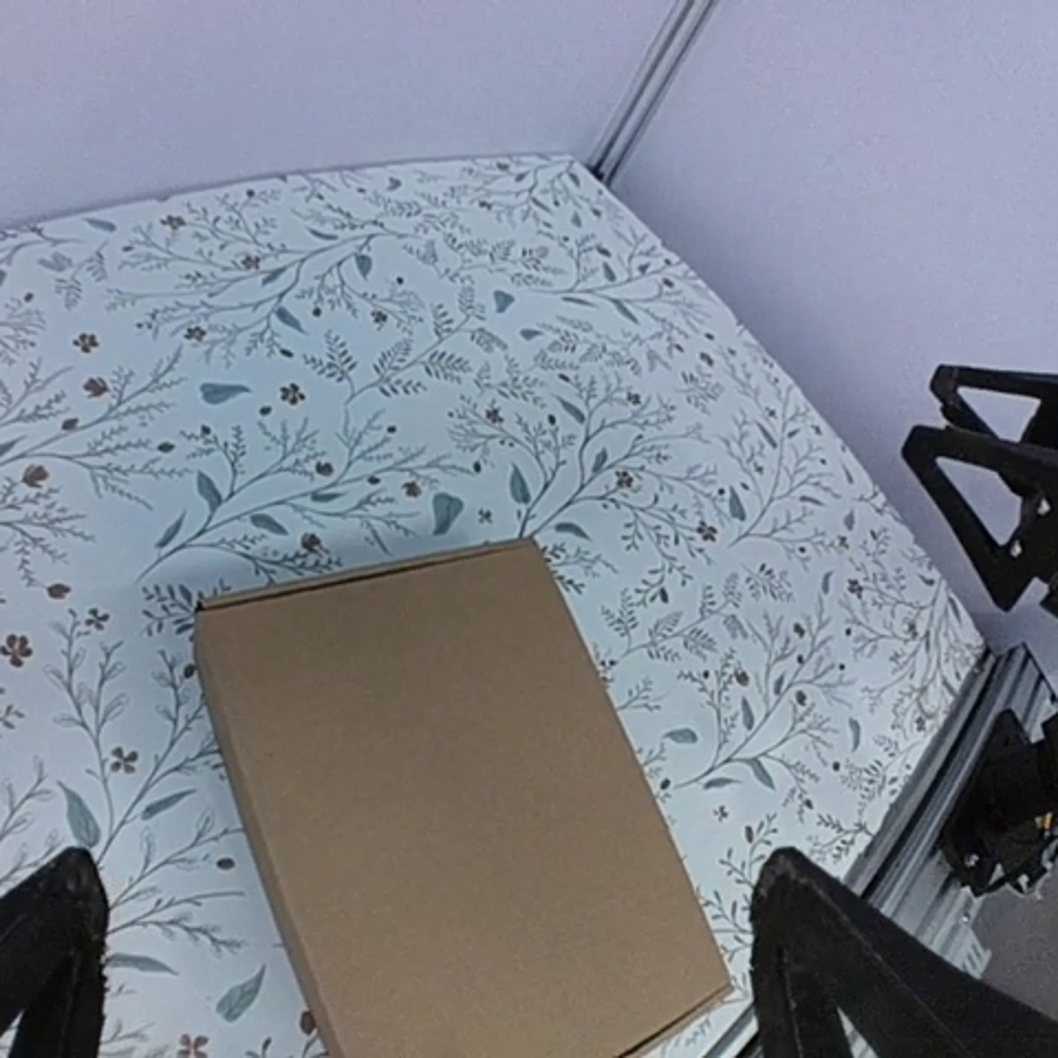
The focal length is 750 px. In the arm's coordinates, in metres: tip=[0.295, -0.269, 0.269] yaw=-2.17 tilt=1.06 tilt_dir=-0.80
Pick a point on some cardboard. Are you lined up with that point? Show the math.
Cardboard: at (481, 891)
Where the gripper would land, going straight down: (241, 940)
Error right in the picture ≈ 0.092 m
Error up in the picture ≈ 0.024 m
Picture right, in the arm's axes = (cos(yaw), sin(yaw)) = (cos(-2.17), sin(-2.17)) = (-0.564, -0.826)
Picture up, in the arm's axes = (-sin(yaw), cos(yaw)) = (0.826, -0.564)
Move = error right × picture right + error up × picture up = 0.092 × (-0.564, -0.826) + 0.024 × (0.826, -0.564) = (-0.032, -0.090) m
Goal = tip + move = (0.295, -0.269) + (-0.032, -0.090) = (0.263, -0.359) m
Length of the move = √((-0.032)² + (-0.090)²) = 0.096 m
Lined up (within 0.02 m)? 0.096 ≥ 0.02, so no
